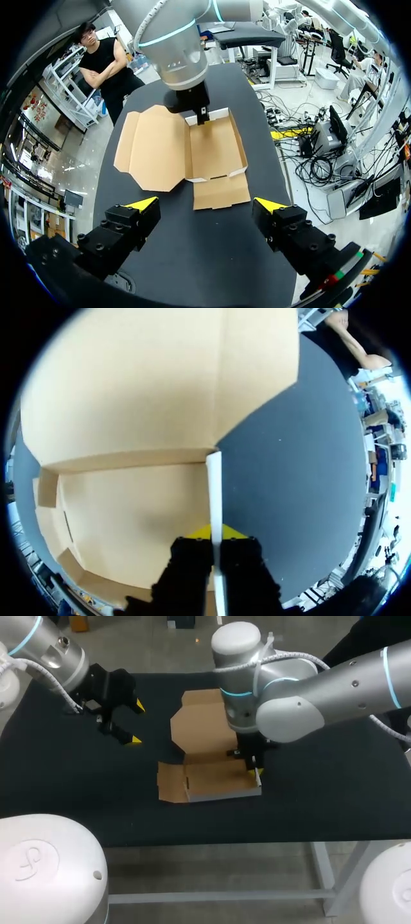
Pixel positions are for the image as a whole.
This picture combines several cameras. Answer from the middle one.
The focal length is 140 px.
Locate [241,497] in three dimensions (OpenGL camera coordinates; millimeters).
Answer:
(24, -22, -120)

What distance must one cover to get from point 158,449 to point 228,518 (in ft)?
0.28

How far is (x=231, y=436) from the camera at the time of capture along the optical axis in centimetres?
11.6

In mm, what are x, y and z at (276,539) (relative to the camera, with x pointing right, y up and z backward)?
(70, -75, -127)

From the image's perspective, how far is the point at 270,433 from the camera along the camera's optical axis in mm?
126

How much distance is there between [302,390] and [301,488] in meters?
0.14

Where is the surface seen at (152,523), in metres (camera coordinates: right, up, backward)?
(-0.055, -0.045, -0.105)

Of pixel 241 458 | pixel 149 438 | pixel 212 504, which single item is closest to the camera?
pixel 212 504

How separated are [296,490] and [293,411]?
0.10m

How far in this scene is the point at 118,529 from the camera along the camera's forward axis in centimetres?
10.5

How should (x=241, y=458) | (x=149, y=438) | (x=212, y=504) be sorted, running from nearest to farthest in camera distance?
(x=212, y=504), (x=149, y=438), (x=241, y=458)

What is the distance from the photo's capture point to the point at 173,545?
0.221ft

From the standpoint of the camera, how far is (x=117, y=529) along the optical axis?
0.343ft

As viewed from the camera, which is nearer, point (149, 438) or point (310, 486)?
point (149, 438)

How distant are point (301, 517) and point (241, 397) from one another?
15.1cm

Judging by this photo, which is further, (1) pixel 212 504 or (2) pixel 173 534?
(2) pixel 173 534

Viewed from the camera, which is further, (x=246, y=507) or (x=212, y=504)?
(x=246, y=507)

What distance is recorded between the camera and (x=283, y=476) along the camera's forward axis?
12.9 centimetres

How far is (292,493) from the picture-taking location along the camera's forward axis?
131 millimetres

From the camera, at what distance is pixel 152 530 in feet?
0.35

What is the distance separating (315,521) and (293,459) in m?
0.10

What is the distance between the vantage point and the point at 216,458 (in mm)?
73

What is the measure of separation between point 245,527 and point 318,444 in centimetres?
14.8
